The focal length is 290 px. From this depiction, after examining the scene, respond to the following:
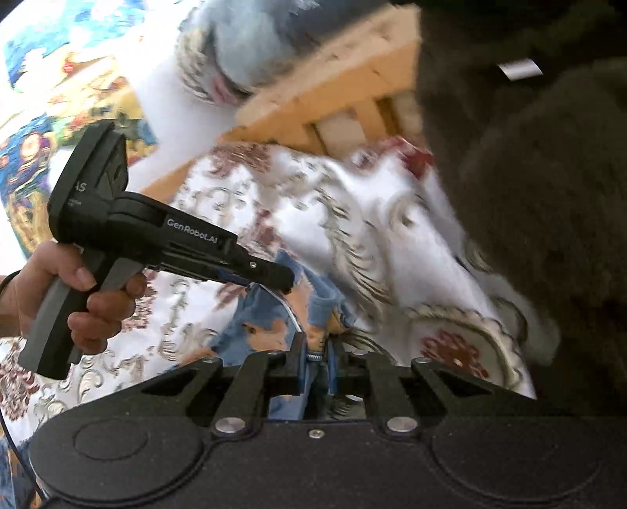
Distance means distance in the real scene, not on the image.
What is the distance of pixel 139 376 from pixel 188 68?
26.58 inches

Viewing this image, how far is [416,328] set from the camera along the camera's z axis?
14.7cm

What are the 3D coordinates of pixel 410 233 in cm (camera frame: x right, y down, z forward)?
(4.7, -1.8, 14.3)

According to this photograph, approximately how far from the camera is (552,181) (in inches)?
3.02

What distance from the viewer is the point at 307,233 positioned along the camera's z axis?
0.907 ft

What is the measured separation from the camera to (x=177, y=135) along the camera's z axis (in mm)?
707

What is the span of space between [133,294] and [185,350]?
0.151m

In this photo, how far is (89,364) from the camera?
0.349 m

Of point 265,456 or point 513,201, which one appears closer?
point 265,456

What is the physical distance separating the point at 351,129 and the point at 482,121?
0.335 metres

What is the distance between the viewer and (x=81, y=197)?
12.7cm

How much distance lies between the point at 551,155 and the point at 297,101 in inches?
19.07

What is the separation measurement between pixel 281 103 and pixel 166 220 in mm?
508

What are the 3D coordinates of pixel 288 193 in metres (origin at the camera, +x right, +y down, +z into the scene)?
(-0.040, -0.103, 0.383)

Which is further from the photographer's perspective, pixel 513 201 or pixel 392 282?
pixel 392 282

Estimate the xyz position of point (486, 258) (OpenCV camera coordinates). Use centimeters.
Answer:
(7.9, -0.5, 12.2)

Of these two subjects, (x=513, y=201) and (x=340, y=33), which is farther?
(x=340, y=33)

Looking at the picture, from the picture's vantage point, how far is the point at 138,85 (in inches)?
23.59

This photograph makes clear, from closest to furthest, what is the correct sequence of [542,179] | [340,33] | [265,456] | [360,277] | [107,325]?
[265,456] → [542,179] → [107,325] → [360,277] → [340,33]

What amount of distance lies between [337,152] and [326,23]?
0.795 ft

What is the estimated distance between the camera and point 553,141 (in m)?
0.080

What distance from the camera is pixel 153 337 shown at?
36.5 cm

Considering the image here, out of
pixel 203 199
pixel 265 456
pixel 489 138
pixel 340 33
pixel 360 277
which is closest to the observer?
pixel 265 456
